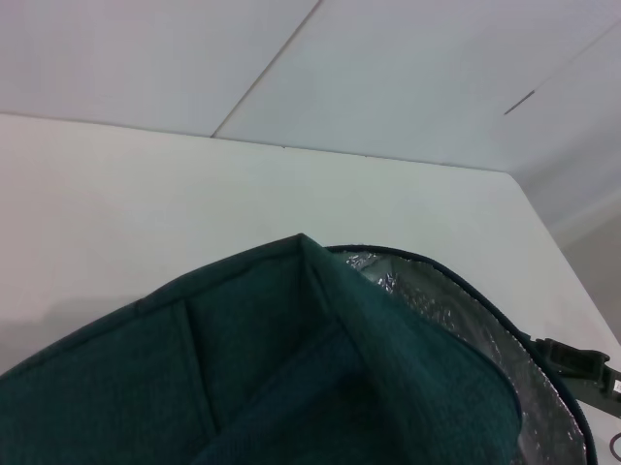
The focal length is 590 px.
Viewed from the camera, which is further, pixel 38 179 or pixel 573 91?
pixel 573 91

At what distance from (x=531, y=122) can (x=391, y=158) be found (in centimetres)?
21.1

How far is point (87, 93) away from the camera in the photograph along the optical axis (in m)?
0.412

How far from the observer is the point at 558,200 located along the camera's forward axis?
1.197 m

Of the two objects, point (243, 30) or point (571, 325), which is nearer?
point (243, 30)

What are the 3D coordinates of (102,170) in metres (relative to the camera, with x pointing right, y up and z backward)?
(-0.145, 0.046, -0.428)

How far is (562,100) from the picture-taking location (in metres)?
0.756

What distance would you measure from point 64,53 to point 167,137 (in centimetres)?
12.6

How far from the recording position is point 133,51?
39.2 centimetres

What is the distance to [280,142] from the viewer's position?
0.575 metres

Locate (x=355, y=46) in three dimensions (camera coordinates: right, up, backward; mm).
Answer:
(42, 153, -483)

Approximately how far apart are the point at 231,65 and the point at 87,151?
0.122 metres

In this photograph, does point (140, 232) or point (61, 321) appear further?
point (140, 232)

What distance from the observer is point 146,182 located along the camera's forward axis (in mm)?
448

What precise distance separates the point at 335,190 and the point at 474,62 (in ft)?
0.604

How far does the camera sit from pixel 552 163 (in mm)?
974

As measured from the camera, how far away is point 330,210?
582mm
